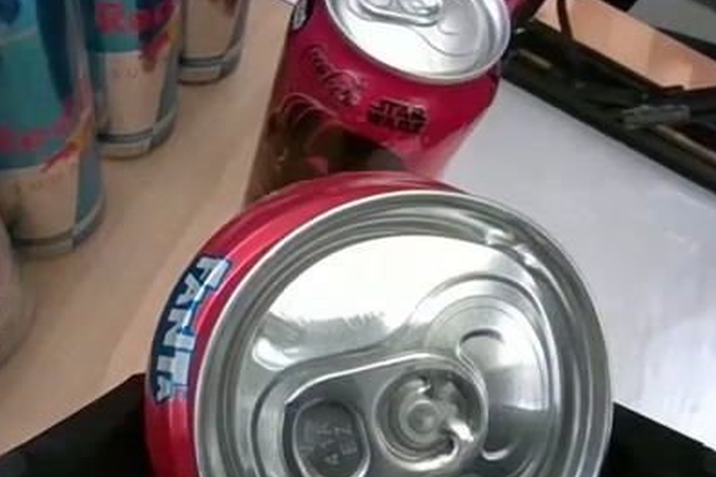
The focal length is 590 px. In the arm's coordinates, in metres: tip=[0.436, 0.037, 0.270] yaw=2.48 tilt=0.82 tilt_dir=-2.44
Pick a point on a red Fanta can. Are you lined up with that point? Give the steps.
Red Fanta can: at (396, 399)
Spot straight below the gripper: (329, 397)
Error right in the image ≈ -0.001 m
Error up in the image ≈ -0.010 m
Image right, in the arm's axes = (cos(yaw), sin(yaw)) = (cos(2.48), sin(2.48)) = (-0.789, 0.614)
Image up, in the arm's axes = (-sin(yaw), cos(yaw)) = (-0.614, -0.789)
Move = error right * image right + error up * image up = -0.001 * (-0.789, 0.614) + (-0.010) * (-0.614, -0.789) = (0.007, 0.007) m
Target = tip + move = (0.436, 0.037) + (0.007, 0.007) = (0.443, 0.044) m
Distance to move = sqrt(0.007^2 + 0.007^2) = 0.010 m
Lined up (within 0.02 m)? 0.010 < 0.02, so yes
